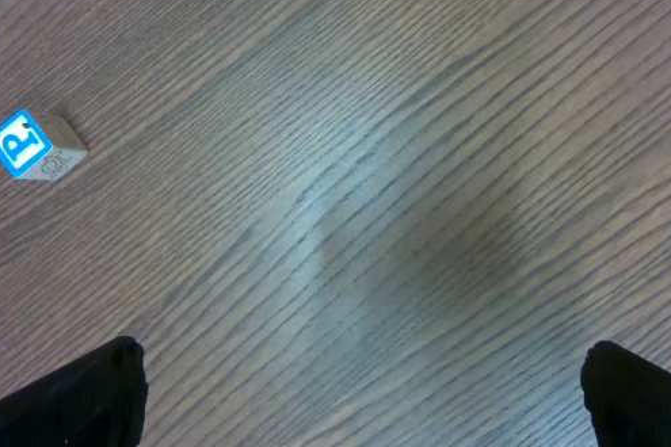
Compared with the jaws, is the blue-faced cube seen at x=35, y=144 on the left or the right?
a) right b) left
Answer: b) left
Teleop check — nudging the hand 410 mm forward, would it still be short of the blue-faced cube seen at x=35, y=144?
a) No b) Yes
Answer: a) No
